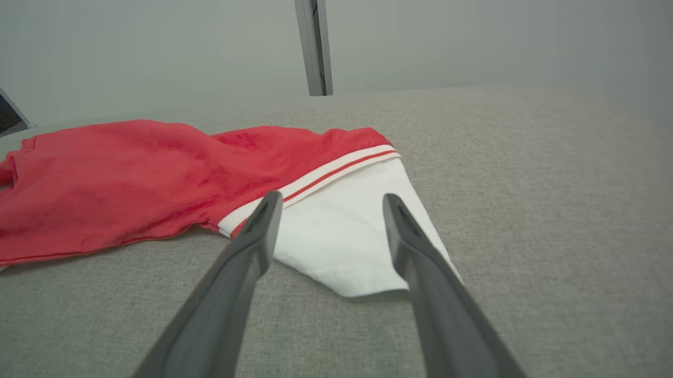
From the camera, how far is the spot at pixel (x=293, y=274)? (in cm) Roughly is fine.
Around 16 cm.

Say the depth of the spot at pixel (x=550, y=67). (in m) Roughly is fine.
Around 0.57 m.

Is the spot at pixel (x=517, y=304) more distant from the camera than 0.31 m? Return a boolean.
False

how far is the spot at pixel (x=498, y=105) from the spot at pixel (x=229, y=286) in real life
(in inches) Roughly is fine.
Around 14 in.

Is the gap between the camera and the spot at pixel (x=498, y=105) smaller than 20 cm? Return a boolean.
False

